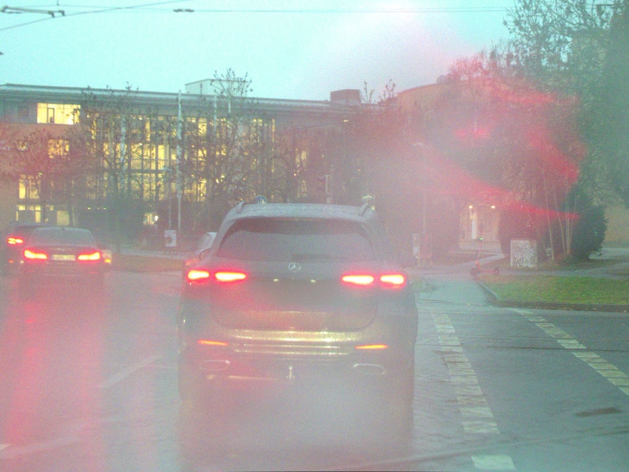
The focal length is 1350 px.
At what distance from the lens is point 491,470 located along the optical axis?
9.43 m

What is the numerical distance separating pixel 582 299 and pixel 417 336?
18408mm

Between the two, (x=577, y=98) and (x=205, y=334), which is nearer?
(x=205, y=334)

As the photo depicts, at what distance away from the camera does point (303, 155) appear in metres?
9.65

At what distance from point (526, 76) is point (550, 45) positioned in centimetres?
183

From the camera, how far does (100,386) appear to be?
9515mm

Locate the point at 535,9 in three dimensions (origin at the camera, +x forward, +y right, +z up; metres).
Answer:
(29.36, 4.82, 4.91)

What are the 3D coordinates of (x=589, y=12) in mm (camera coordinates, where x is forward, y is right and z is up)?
(28311, 5800, 4677)

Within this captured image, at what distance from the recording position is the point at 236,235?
9.64 metres

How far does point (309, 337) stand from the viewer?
959 centimetres

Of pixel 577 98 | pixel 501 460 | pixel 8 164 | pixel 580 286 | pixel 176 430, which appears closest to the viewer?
pixel 501 460

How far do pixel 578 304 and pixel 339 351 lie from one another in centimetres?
1855

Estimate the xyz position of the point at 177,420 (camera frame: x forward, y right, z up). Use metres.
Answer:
(9.56, -0.97, -1.30)

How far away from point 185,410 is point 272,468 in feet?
2.43

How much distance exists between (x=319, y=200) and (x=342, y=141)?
0.45 meters

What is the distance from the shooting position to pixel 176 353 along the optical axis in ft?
31.4

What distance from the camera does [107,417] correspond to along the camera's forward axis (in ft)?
31.7

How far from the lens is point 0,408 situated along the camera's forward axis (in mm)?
35049

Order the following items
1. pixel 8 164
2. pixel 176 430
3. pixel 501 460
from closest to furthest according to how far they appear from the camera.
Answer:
pixel 501 460 < pixel 176 430 < pixel 8 164

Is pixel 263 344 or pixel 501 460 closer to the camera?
pixel 501 460

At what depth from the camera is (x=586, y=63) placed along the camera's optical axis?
33.0 meters

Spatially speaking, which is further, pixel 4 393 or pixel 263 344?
pixel 4 393

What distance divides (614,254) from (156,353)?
4615cm
